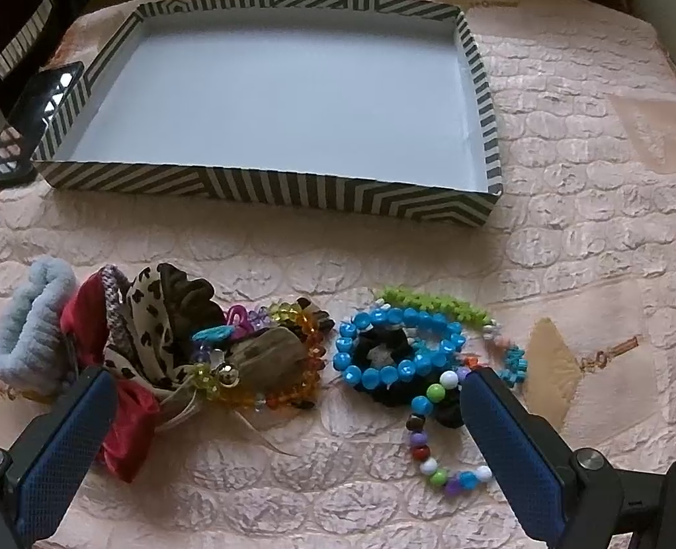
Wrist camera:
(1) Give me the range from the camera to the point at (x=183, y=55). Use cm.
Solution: ~32 cm
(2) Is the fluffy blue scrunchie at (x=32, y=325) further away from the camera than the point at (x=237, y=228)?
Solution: No
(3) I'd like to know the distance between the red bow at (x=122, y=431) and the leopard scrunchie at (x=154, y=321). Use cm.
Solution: ~5 cm
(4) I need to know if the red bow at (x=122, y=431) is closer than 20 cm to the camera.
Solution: Yes
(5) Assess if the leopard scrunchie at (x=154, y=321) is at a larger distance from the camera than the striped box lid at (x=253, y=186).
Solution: No
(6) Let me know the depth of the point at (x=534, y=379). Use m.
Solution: ~0.21 m
